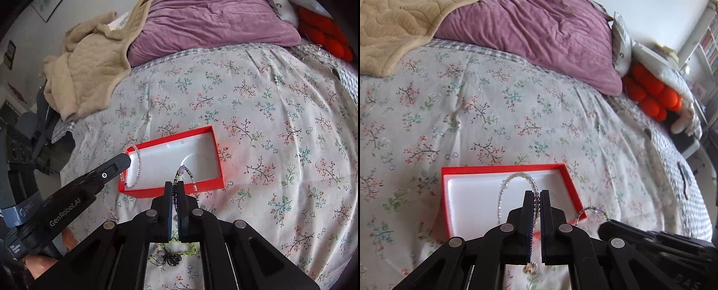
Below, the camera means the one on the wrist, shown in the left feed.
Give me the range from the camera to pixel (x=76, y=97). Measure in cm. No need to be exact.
59 centimetres
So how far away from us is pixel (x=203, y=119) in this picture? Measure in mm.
291 millimetres
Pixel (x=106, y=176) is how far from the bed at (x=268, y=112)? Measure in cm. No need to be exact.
31 centimetres
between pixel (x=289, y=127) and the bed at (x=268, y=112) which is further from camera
the bed at (x=268, y=112)
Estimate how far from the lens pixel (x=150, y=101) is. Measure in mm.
376 millimetres
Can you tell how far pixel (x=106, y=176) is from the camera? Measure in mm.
126 millimetres
